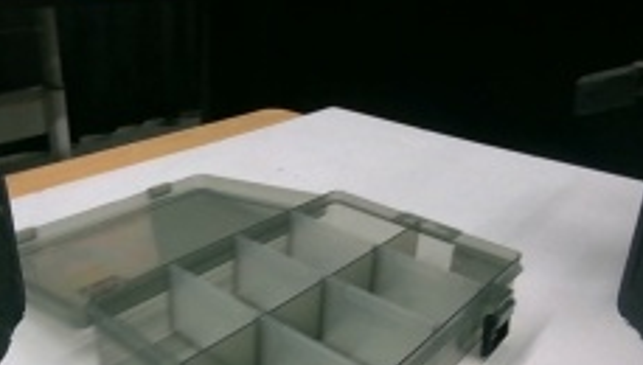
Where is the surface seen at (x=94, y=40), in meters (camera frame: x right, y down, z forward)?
(-0.929, -0.578, 2.444)

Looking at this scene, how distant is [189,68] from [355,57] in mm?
1788

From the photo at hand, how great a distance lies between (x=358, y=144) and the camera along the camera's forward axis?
2.155 ft

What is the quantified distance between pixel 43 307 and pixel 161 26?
256.6 centimetres

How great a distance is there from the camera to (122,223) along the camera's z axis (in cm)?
42.6

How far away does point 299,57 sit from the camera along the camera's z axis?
4.567ft

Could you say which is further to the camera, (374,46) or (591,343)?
(374,46)

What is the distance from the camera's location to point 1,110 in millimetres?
1891

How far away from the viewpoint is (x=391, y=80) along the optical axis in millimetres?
1195

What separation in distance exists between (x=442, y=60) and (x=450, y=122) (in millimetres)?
110

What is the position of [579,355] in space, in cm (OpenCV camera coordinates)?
(13.8, 9.3, 33.3)

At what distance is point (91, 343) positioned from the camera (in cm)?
30.2

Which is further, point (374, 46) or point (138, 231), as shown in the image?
point (374, 46)

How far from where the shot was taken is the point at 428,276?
32.7 centimetres

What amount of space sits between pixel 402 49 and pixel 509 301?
0.903m

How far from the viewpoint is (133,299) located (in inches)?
11.47

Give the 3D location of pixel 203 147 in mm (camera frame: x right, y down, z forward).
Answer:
(-120, -35, 612)

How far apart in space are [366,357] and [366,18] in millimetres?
1011

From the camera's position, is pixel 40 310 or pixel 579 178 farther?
pixel 579 178

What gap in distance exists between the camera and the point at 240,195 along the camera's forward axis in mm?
475

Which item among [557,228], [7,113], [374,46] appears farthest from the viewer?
[7,113]

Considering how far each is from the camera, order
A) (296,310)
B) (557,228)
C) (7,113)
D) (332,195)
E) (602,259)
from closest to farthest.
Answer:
(296,310) → (332,195) → (602,259) → (557,228) → (7,113)

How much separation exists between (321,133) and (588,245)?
1.052ft
